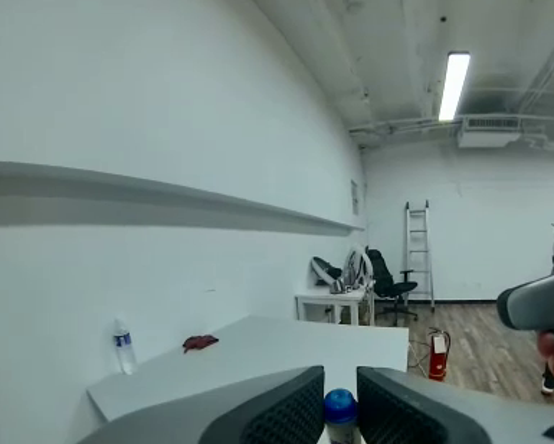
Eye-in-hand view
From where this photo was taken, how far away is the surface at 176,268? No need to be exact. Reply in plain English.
Estimated at 0.97 metres.

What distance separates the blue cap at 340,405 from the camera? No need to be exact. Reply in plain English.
Depth: 0.08 metres.

